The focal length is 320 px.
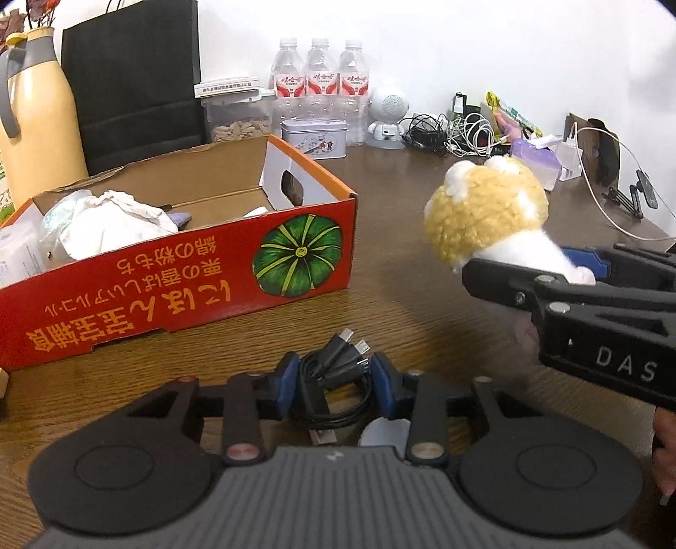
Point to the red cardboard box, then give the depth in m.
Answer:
[178, 287], 0.168 m

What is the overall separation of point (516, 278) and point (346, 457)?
0.324 ft

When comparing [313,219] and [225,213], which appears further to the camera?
[225,213]

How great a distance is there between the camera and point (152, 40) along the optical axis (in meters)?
0.32

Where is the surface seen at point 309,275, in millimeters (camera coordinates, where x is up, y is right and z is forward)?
(4, -17, 205)

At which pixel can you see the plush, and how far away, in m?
[486,219], 0.133 m

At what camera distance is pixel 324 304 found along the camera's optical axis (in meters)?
0.21

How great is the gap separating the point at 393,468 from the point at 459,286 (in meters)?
0.20

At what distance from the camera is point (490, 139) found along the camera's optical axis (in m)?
0.61

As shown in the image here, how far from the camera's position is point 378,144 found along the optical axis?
601 mm

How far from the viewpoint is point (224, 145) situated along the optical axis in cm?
32.6

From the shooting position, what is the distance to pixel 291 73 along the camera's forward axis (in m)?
0.48

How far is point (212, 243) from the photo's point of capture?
0.16 meters

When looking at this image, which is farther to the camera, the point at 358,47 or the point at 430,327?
the point at 358,47

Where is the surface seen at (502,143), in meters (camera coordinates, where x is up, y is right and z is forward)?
(0.320, 0.386, 0.606)

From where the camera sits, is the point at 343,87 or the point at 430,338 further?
the point at 343,87

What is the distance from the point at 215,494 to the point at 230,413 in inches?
1.23

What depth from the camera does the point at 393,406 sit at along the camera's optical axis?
0.10 m

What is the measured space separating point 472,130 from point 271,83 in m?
0.44

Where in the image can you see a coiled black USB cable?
(334,371)
